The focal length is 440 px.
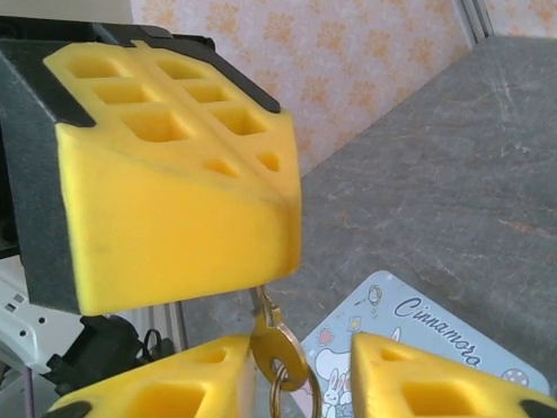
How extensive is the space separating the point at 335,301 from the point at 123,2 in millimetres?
427

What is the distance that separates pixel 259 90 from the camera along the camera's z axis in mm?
106

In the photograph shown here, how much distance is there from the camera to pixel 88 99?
3.11 inches

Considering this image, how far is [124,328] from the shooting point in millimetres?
489

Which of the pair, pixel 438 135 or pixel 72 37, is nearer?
pixel 72 37

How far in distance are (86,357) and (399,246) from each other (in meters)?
0.35

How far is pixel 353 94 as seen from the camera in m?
0.80

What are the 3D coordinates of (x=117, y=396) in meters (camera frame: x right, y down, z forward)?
(-0.024, 0.028, 0.069)

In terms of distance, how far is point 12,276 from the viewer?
0.44 m

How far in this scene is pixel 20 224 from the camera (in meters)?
0.10

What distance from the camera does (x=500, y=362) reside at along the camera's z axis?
277 millimetres

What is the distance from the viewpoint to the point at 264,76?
2.436 feet

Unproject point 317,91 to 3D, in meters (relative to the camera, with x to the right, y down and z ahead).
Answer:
(0.070, -0.211, 0.780)

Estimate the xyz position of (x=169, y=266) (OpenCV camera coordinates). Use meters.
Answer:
(-0.018, 0.010, 0.076)

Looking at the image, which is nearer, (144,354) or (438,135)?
(144,354)

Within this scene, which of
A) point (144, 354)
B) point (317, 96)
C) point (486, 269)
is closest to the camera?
point (486, 269)

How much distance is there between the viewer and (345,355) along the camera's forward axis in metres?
0.35

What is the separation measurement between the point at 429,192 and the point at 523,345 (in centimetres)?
24.0

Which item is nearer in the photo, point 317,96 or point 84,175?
point 84,175

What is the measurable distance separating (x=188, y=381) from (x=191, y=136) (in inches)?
1.66

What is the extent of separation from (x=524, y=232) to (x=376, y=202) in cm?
21.0

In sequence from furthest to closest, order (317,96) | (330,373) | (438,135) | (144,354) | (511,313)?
(317,96) → (438,135) → (144,354) → (511,313) → (330,373)

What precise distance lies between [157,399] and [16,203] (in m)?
0.05
